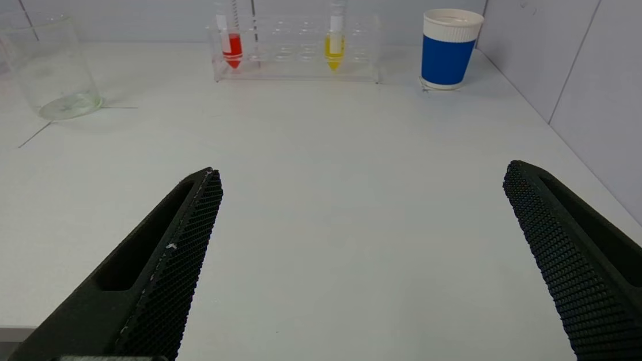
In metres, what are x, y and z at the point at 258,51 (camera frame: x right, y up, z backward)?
(-0.095, 0.197, -0.583)

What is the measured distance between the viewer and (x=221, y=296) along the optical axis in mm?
251

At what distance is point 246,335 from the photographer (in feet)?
0.748

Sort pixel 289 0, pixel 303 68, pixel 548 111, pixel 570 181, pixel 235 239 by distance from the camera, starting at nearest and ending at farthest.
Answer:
pixel 235 239
pixel 570 181
pixel 548 111
pixel 303 68
pixel 289 0

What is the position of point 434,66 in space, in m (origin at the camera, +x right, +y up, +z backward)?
(0.153, 0.153, -0.501)

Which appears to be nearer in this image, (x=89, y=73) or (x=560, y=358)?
(x=560, y=358)

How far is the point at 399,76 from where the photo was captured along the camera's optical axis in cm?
55.8

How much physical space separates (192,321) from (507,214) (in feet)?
0.851

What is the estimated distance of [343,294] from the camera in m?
0.250

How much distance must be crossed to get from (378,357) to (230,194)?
7.58 inches

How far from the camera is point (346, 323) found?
0.765 ft

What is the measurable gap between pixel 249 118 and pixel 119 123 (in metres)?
0.151

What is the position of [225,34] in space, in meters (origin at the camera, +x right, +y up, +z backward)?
(-0.130, 0.197, -0.519)

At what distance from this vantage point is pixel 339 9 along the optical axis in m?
0.494

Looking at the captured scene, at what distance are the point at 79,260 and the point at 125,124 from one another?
21.4 cm

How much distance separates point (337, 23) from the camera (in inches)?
19.70

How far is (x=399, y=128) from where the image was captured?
17.07 inches

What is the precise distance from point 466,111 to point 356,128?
0.488 feet

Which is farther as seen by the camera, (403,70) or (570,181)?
(403,70)

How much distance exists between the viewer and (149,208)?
324mm

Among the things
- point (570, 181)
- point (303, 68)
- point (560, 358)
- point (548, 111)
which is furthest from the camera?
point (303, 68)

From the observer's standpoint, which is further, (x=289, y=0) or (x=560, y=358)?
(x=289, y=0)

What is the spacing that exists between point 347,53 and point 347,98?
0.111 metres
